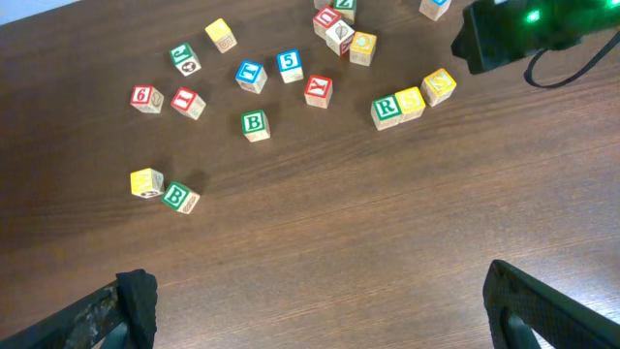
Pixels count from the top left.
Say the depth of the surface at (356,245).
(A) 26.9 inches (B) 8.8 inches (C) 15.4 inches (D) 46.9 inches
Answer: (C)
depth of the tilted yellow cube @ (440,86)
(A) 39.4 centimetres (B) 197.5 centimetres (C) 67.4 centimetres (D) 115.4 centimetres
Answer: (A)
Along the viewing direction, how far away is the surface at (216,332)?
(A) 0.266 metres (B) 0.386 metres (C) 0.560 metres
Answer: (B)
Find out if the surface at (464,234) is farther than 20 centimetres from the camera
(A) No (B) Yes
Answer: (B)
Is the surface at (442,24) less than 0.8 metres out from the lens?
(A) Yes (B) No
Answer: (A)
